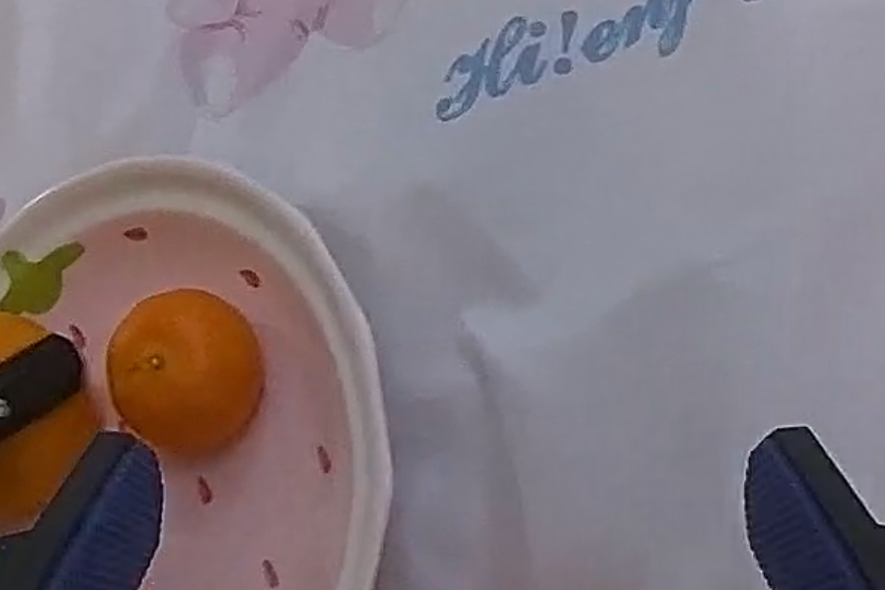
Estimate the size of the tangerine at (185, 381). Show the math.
Physical size ≈ 4.5 cm
Edge pixels: (178, 290), (192, 455)
Size in the image = sqrt((192 - 178)^2 + (455 - 290)^2) = 166 px
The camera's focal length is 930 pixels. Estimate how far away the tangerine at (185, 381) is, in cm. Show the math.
Depth = focal length * physical size / size in the image = 930 * 4.5 / 166 = 25.2 cm
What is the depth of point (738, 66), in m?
0.206
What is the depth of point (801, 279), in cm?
18.4
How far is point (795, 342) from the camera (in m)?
0.180
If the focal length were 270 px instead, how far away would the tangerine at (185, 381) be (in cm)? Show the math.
Depth = focal length * physical size / size in the image = 270 * 4.5 / 166 = 7.3 cm
